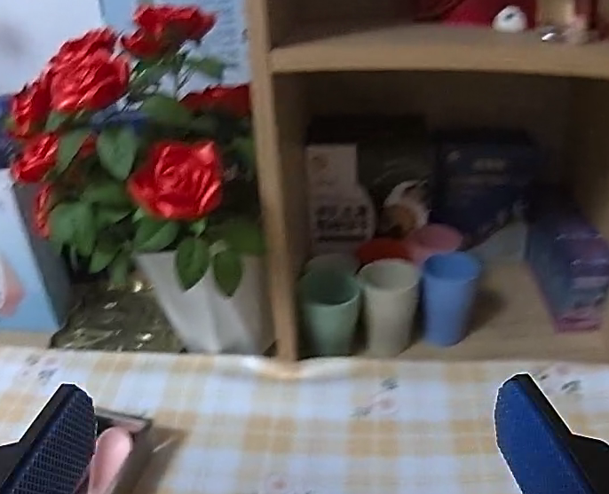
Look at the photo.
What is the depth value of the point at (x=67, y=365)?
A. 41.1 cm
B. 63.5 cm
B
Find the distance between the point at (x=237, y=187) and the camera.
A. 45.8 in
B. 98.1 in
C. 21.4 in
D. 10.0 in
C
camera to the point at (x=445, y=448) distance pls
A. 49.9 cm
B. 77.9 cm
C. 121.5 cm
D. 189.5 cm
A
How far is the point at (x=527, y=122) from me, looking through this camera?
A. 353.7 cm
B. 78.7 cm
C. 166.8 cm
B
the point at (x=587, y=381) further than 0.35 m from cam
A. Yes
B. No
A
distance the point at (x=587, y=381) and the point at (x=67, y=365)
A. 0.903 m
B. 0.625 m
B
